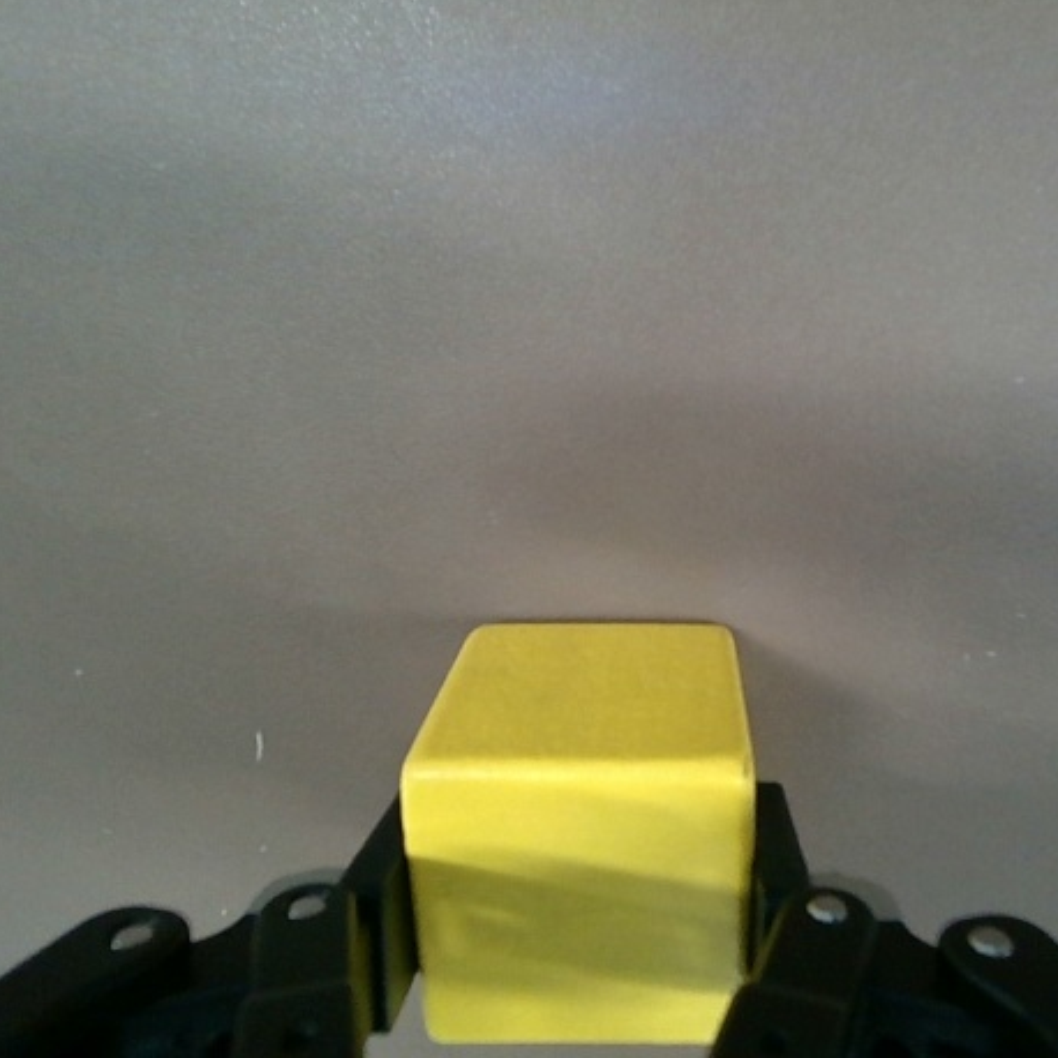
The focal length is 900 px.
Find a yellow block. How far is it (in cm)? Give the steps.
Position in the image: (576, 781)
Endpoints: (405, 833), (751, 833)
Span in pixels = 751 - 405 = 346 px
Actual span ≈ 4.7 cm
Distance = focal length × actual span / span in pixels = 900 × 4.7 / 346 = 12.2 cm
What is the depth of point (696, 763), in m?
0.120
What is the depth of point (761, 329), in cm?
15.1
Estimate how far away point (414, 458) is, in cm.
16.1
